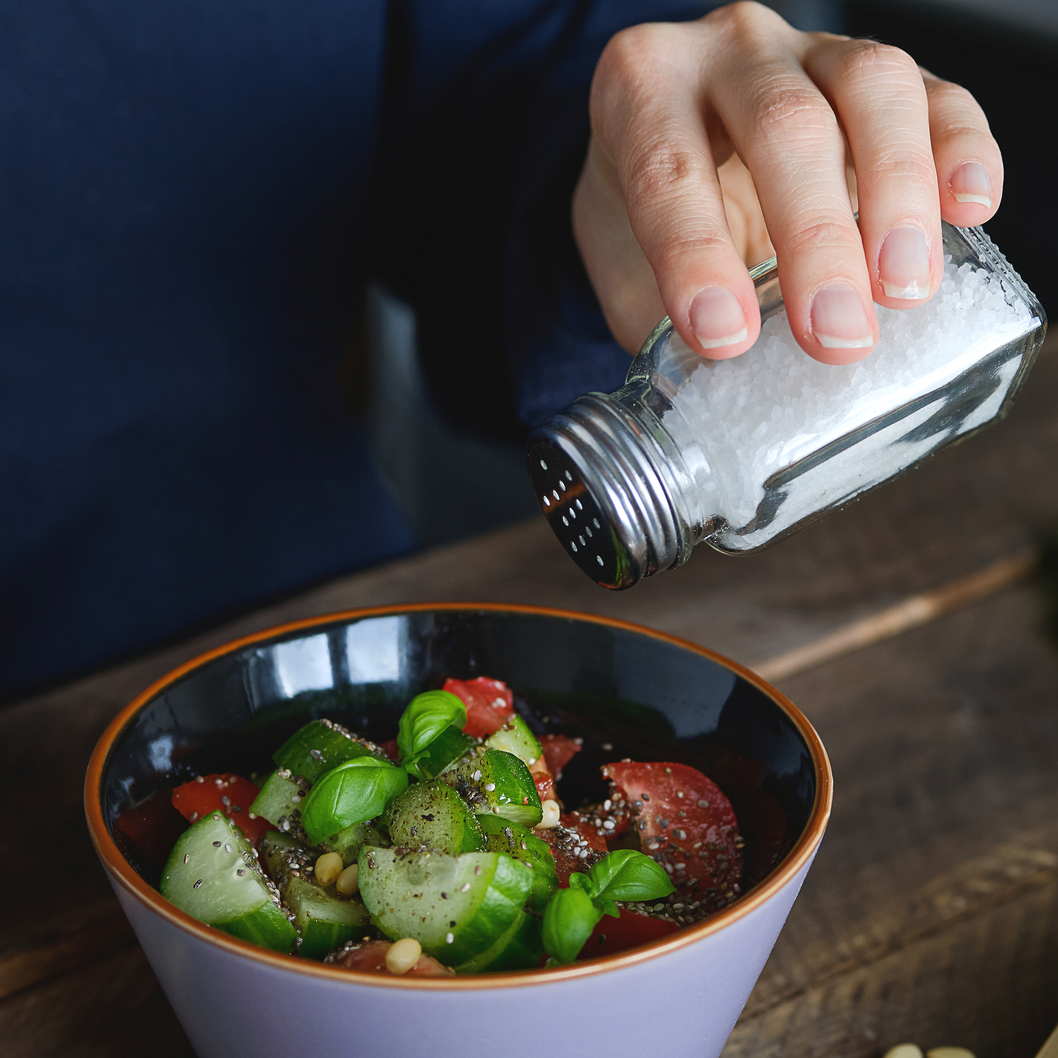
The length of the glass salt shaker seen at 776,424 is what? (in inches) Round it. Digits only.
=> 4
Can I get the width of the glass salt shaker seen at 776,424? (in inches) Round it. Digits only.
=> 2
